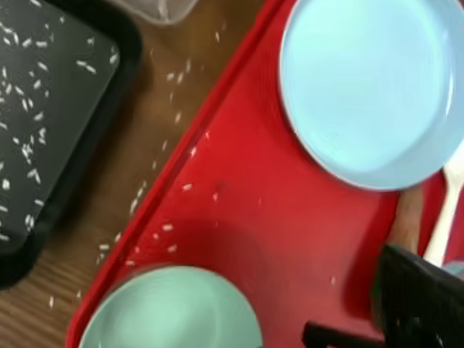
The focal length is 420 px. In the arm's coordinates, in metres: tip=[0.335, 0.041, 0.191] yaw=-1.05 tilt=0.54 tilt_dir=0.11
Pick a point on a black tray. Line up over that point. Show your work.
Black tray: pixel (81, 161)
Where the gripper would land: (106, 175)
Offset right in the picture ≈ -0.017 m
Offset up in the picture ≈ 0.010 m
Picture right, in the arm's axes = (cos(yaw), sin(yaw)) = (cos(-1.05), sin(-1.05)) = (0.498, -0.867)
Picture up, in the arm's axes = (-sin(yaw), cos(yaw)) = (0.867, 0.498)
Move = offset right × picture right + offset up × picture up = -0.017 × (0.498, -0.867) + 0.010 × (0.867, 0.498) = (0.000, 0.020) m
Goal = tip + move = (0.335, 0.041) + (0.000, 0.020) = (0.335, 0.061) m
Length of the move = √(0.000² + 0.020²) = 0.02000 m
Already lined up (within 0.02 m)? 0.02000 ≥ 0.02, so no
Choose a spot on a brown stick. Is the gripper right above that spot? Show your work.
Brown stick: pixel (404, 223)
Where the gripper would land: (106, 175)
Offset right in the picture ≈ 0.237 m
Offset up in the picture ≈ -0.040 m
Picture right, in the arm's axes = (cos(yaw), sin(yaw)) = (cos(-1.05), sin(-1.05)) = (0.498, -0.867)
Picture up, in the arm's axes = (-sin(yaw), cos(yaw)) = (0.867, 0.498)
Move = offset right × picture right + offset up × picture up = 0.237 × (0.498, -0.867) + (-0.040) × (0.867, 0.498) = (0.083, -0.225) m
Goal = tip + move = (0.335, 0.041) + (0.083, -0.225) = (0.418, -0.184) m
Length of the move = √(0.083² + (-0.225)²) = 0.240 m
Lined up (within 0.02 m)? 0.240 ≥ 0.02, so no
